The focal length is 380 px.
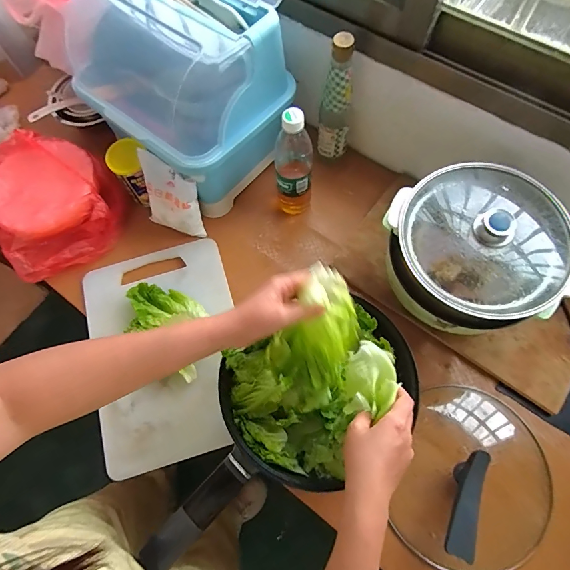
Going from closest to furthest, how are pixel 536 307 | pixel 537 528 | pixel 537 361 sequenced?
pixel 536 307
pixel 537 528
pixel 537 361

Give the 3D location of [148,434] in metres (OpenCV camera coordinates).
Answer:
(-0.224, 0.245, 0.619)

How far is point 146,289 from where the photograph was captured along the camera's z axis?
26.66 inches

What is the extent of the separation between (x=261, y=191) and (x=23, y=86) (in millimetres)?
666

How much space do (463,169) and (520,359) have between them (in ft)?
1.077

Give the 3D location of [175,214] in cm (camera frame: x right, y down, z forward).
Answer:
(-20.4, -13.1, 70.7)

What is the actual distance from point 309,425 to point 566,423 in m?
0.425

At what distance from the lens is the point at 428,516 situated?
59.2cm

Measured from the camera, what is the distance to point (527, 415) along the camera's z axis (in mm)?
634

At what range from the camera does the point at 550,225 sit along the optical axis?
530 millimetres

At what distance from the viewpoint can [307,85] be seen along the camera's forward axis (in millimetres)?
773

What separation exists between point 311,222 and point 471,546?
1.872ft

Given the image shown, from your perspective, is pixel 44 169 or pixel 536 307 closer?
pixel 536 307

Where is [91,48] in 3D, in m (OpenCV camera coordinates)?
(-0.355, -0.433, 0.694)

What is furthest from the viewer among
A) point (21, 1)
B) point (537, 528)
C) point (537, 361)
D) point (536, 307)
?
point (21, 1)

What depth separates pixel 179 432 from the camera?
24.46 inches

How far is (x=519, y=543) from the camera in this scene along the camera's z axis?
22.05 inches

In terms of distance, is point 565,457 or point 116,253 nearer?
point 565,457

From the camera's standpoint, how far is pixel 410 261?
530 millimetres

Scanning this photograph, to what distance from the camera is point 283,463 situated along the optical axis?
1.692 ft

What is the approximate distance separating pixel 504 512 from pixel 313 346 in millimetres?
430

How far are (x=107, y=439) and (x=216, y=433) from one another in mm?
176

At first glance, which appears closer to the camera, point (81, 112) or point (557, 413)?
point (557, 413)
